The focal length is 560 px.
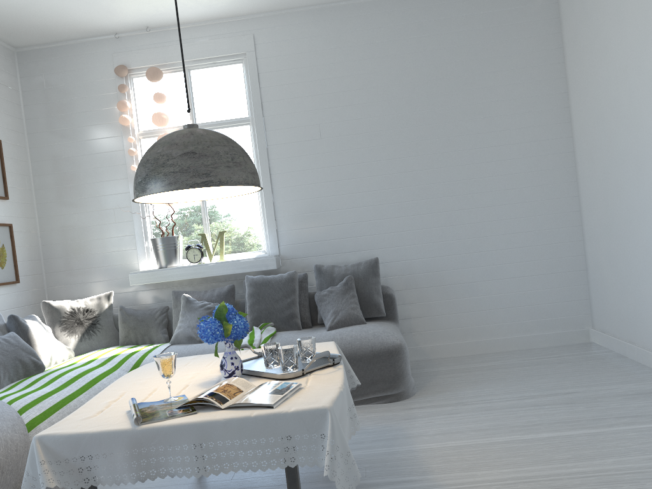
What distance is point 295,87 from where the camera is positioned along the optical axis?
576 centimetres

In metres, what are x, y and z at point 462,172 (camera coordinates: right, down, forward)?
(1.37, -0.83, 5.68)

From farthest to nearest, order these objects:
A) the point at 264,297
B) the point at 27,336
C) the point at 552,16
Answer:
the point at 552,16, the point at 264,297, the point at 27,336

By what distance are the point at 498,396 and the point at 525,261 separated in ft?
6.27

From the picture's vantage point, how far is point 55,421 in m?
3.37

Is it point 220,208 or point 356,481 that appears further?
point 220,208

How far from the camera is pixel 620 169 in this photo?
468 centimetres

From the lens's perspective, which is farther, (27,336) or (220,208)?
(220,208)

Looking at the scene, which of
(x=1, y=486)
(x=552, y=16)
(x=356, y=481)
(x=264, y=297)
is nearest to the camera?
(x=356, y=481)

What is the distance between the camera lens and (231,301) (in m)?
5.41

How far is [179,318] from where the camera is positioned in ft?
17.1

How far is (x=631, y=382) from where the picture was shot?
13.7 ft

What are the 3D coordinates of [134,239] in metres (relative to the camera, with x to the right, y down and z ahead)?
(-2.01, -0.16, 5.90)

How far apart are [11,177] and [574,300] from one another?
5.75 metres

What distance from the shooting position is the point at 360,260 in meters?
5.77

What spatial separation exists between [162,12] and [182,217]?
2007 millimetres

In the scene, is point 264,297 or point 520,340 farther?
point 520,340

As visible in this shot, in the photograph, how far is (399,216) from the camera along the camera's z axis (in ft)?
18.8

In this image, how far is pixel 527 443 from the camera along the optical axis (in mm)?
3284

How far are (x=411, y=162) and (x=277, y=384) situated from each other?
3.83m

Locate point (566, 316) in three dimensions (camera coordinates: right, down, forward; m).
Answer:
(2.41, 0.62, 5.67)

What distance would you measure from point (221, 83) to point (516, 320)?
388 centimetres

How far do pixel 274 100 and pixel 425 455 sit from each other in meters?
3.87
